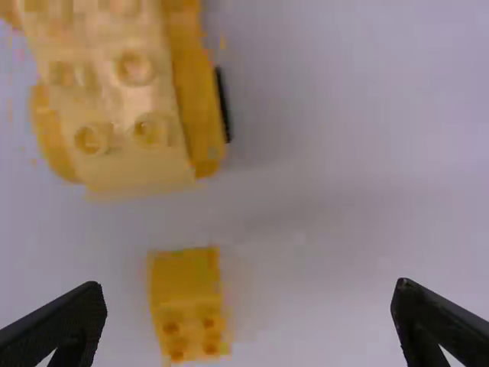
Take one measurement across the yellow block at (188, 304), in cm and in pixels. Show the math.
Physical size ~ 2.9 cm
Edge pixels: (149, 309), (223, 301)
Size in the image = sqrt((223 - 149)**2 + (309 - 301)**2) = 74 px
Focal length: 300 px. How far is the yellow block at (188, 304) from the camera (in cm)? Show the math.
Distance from the camera = focal length * physical size / size in the image = 300 * 2.9 / 74 = 11.8 cm
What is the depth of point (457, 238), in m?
0.14
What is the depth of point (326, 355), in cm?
17.0
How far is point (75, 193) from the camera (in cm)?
11.7
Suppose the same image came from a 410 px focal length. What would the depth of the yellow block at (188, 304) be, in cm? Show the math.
Distance from the camera = focal length * physical size / size in the image = 410 * 2.9 / 74 = 16.1 cm
